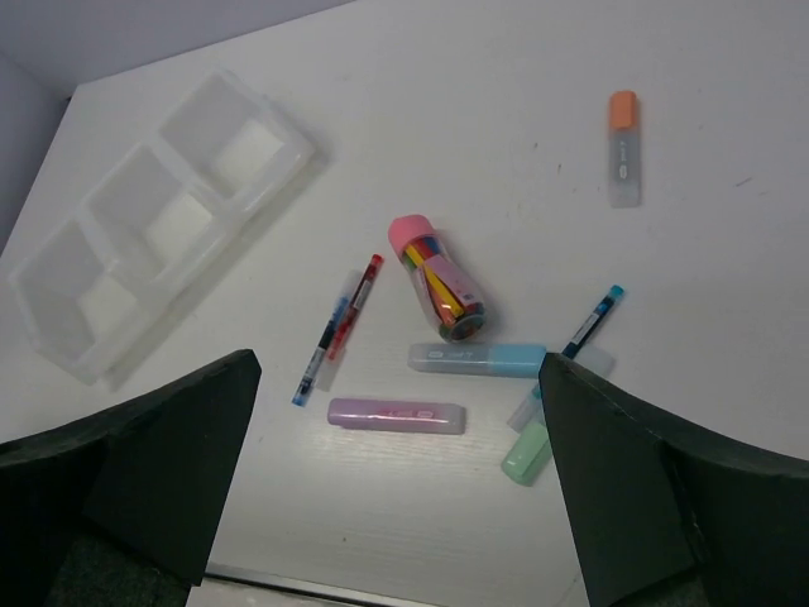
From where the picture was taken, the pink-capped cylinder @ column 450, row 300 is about 39.1 cm away.
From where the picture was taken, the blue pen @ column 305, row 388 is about 46.4 cm away.
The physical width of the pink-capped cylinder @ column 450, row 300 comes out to 3.9 cm.
